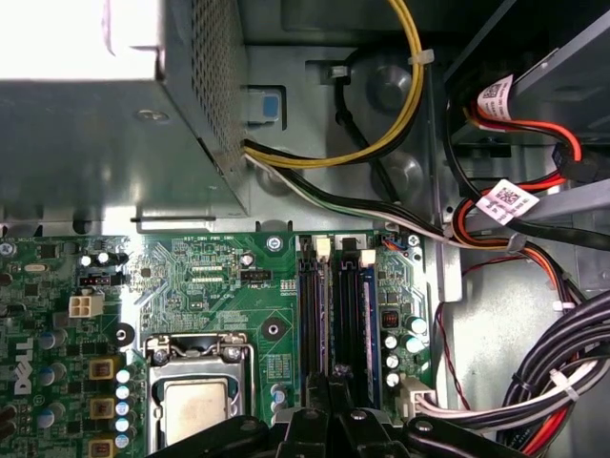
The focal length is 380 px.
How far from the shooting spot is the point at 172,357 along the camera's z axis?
0.183 meters

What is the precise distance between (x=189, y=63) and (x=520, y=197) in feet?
0.354

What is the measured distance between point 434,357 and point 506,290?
60 mm

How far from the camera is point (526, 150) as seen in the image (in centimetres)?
21.3

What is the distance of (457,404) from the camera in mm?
205

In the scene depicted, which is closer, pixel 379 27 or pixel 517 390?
pixel 517 390

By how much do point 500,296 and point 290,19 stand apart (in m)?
0.191

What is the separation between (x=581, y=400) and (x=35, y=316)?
30.1cm

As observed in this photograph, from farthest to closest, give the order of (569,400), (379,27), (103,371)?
(379,27) > (103,371) > (569,400)

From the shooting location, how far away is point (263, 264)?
19.4cm

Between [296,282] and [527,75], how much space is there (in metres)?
0.132

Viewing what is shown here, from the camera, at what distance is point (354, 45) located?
21.7 centimetres

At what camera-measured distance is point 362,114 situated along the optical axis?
216 millimetres

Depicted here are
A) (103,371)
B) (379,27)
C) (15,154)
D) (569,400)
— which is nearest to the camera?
(15,154)

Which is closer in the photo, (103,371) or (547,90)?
(547,90)

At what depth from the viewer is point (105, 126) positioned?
0.236 feet

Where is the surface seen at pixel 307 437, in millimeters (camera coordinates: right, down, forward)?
(1, 49, 90)

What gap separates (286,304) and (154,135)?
5.11 inches

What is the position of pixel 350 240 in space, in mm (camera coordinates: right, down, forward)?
(24, 3, 192)

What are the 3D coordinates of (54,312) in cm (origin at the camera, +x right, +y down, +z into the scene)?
(-12.3, 3.9, 18.5)

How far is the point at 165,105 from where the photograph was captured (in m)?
0.063

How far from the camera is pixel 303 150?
0.695 ft
